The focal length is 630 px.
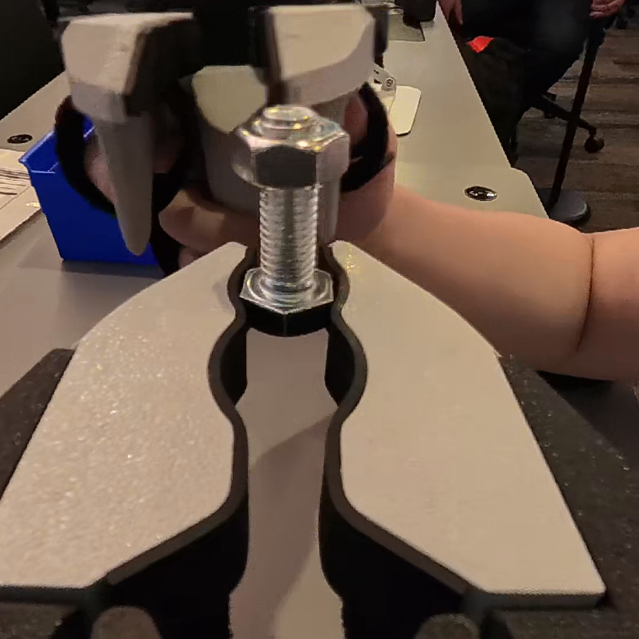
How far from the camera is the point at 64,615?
0.202 feet

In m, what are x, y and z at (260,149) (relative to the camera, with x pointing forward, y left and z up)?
(0.090, 0.009, 0.025)

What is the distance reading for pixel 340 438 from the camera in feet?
0.27

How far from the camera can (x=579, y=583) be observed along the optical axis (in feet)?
0.22

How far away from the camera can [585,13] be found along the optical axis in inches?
67.12

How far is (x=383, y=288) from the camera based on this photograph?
11.2 centimetres

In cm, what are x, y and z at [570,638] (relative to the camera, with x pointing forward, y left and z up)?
(6.3, -2.4, -3.0)

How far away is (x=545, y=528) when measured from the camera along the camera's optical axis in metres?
0.07

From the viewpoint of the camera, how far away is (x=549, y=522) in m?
0.07

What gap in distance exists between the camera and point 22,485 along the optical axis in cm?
7.3

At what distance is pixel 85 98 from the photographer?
11.8 cm
